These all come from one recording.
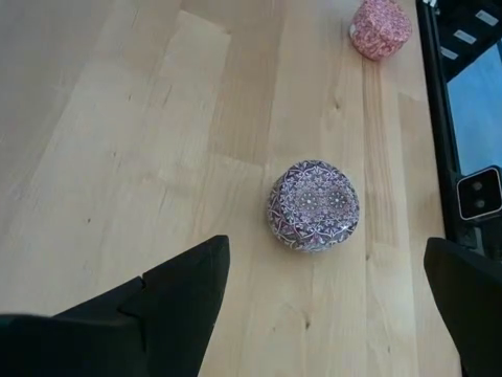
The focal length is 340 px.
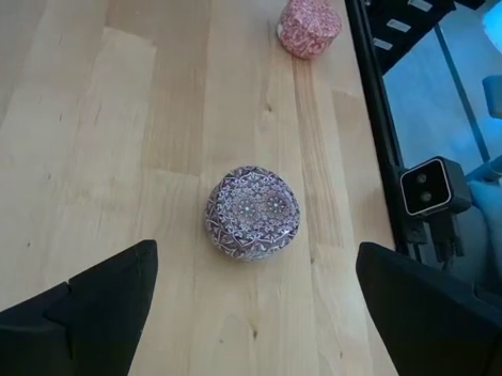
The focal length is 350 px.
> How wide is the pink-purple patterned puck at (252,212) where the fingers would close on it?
Just about 0.065 m.
